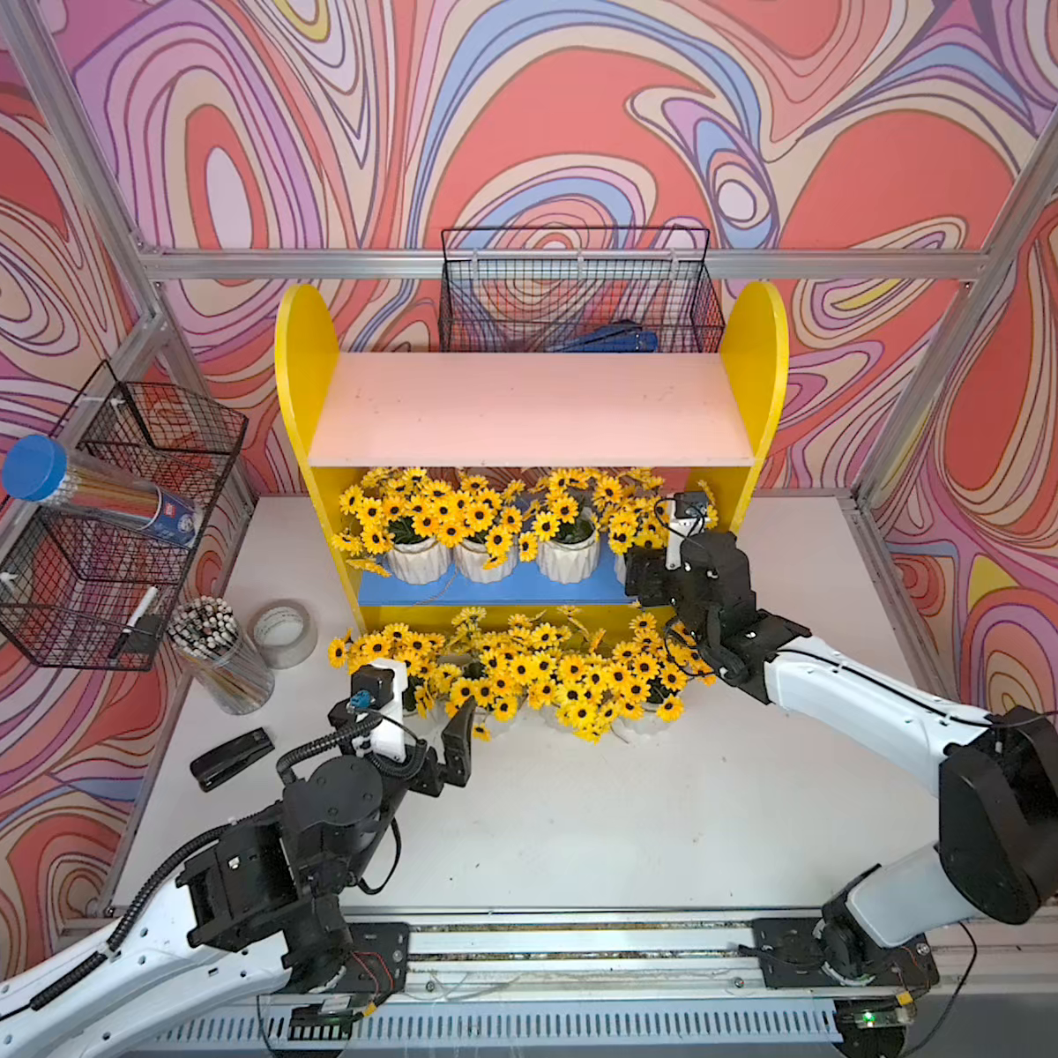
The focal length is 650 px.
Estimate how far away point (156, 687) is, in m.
0.978
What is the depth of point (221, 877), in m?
0.498
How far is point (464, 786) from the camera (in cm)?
63.1
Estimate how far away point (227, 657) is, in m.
0.850
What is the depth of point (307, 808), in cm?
47.9
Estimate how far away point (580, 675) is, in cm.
81.5
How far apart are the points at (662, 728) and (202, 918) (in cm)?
61.0
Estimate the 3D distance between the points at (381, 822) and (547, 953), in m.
0.393
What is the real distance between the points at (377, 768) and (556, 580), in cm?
41.4
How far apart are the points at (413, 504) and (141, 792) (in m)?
0.579
